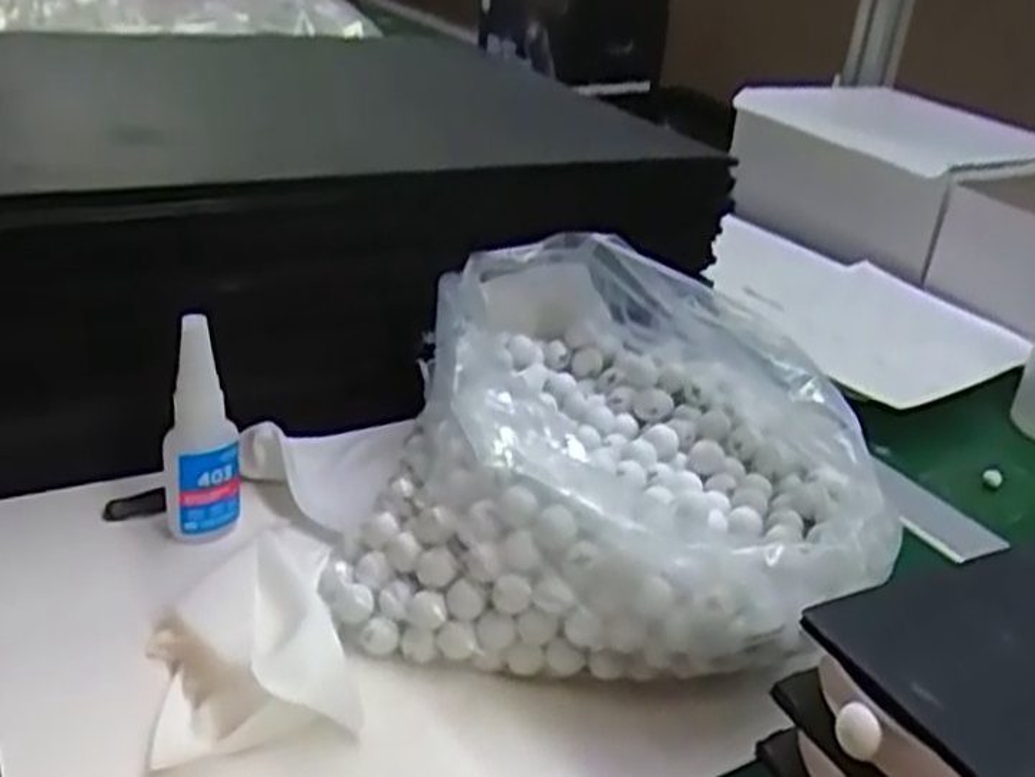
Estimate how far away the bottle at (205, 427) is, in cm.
47.8
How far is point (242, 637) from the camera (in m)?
0.393
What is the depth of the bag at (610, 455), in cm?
49.8
